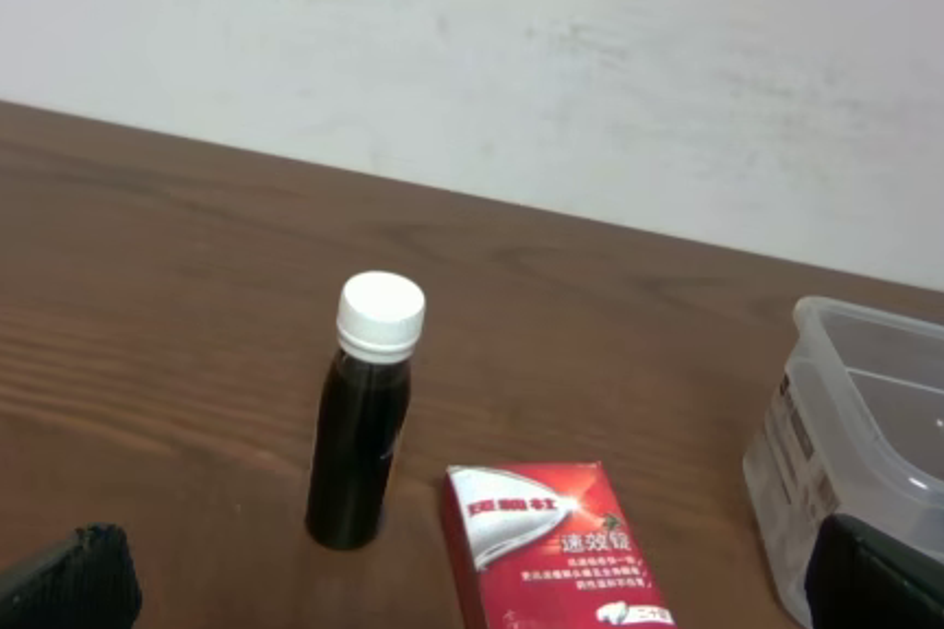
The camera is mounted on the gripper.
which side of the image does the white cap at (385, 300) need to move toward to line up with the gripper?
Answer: right
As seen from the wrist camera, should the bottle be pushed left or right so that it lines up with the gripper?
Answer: right
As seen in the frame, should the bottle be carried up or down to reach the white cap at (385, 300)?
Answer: up
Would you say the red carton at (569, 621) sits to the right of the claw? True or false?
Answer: true
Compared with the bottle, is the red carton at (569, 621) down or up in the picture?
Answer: down
